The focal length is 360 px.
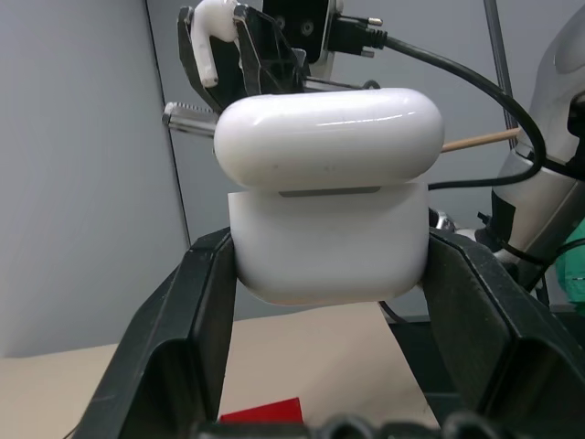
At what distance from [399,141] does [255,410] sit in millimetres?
308

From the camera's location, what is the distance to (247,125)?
0.243 ft

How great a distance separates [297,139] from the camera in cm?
7.3

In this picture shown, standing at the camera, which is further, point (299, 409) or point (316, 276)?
point (299, 409)

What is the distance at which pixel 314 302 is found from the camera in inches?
3.59

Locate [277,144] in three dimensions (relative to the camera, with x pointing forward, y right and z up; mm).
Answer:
(74, -3, 16)

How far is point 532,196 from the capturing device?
0.28 meters

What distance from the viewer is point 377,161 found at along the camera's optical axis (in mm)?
75

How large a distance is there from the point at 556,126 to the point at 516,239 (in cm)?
9.5

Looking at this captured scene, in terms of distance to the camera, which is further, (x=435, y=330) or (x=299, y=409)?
(x=299, y=409)

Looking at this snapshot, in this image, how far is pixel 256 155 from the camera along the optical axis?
75 millimetres

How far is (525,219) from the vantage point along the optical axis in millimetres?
292

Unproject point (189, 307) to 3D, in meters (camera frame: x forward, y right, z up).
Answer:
(0.064, -0.018, -0.015)

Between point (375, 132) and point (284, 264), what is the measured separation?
0.123ft

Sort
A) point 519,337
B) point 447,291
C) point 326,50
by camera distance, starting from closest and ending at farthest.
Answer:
point 519,337 < point 447,291 < point 326,50

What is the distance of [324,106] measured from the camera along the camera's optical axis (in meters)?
0.07

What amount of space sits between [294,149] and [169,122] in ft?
0.40

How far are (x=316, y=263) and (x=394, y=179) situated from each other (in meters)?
0.03

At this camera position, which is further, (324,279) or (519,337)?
(324,279)

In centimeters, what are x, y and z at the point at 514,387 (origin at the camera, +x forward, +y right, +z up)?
(6.2, 3.9, -2.9)

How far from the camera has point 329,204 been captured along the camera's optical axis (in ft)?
0.28

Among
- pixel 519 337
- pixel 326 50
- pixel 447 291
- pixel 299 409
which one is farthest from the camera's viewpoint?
pixel 299 409

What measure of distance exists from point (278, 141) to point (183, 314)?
3.8 cm
